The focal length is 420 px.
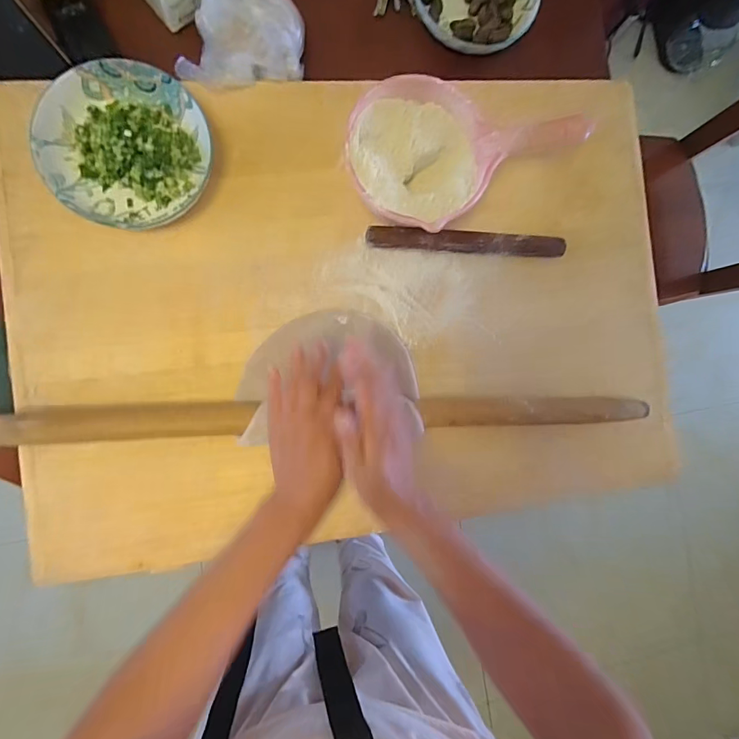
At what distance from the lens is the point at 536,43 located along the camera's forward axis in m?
0.56

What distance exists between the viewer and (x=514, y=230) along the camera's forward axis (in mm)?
531

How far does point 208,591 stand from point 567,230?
0.57 metres

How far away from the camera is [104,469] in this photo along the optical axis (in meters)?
0.47

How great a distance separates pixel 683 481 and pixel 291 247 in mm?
1673

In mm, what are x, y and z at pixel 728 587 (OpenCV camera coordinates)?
(1270, 773, 1468)

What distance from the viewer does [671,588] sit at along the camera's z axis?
147.3cm

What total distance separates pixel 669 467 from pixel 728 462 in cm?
126.7

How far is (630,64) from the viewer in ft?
4.65

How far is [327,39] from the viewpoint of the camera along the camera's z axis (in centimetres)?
54.7

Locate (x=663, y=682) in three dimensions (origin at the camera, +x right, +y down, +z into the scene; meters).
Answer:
(1.009, 1.072, 1.422)

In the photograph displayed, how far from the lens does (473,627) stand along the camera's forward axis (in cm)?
35.3

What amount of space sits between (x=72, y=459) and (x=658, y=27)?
1.98 meters

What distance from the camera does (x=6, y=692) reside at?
115.5 centimetres

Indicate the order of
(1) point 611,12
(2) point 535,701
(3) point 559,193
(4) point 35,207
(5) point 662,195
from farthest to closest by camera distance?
1. (1) point 611,12
2. (5) point 662,195
3. (3) point 559,193
4. (4) point 35,207
5. (2) point 535,701

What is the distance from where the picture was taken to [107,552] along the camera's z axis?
0.46 meters

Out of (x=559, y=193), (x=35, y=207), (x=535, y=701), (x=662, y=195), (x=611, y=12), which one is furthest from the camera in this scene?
(x=611, y=12)

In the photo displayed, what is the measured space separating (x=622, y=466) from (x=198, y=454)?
53.9cm

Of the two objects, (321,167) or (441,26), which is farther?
(441,26)

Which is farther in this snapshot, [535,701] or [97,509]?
[97,509]

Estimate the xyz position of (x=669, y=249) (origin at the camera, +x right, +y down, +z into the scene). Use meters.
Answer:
(0.775, -0.310, 1.072)

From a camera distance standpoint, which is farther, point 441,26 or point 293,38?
point 441,26

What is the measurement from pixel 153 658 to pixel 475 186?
52.5cm
